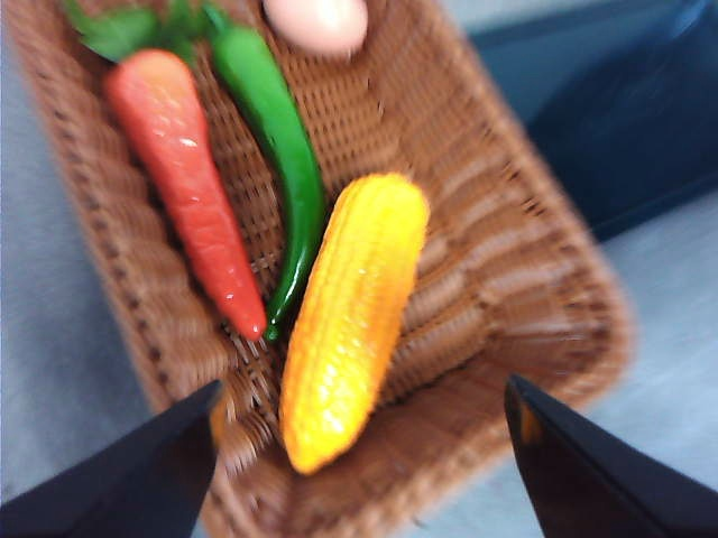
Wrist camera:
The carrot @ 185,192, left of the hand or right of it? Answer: It's left for the carrot @ 185,192.
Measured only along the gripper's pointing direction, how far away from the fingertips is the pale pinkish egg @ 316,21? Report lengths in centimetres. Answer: Something like 21 centimetres.
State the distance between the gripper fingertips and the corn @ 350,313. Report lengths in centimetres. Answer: approx 10 centimetres
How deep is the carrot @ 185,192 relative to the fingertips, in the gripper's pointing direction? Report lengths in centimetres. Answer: Estimated 13 centimetres.
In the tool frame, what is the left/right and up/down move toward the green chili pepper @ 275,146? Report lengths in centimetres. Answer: Shift 5 centimetres to the left and 4 centimetres up.
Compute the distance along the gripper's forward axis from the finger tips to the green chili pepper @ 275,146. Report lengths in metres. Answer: Something like 0.15 metres.
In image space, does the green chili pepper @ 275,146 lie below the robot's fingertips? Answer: No.
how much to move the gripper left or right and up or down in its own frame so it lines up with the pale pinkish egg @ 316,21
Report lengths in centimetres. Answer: To line the gripper up with the pale pinkish egg @ 316,21 in its own frame, it should move 3 centimetres to the left and 10 centimetres up.
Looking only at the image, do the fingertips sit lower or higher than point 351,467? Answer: The fingertips are higher in the image.
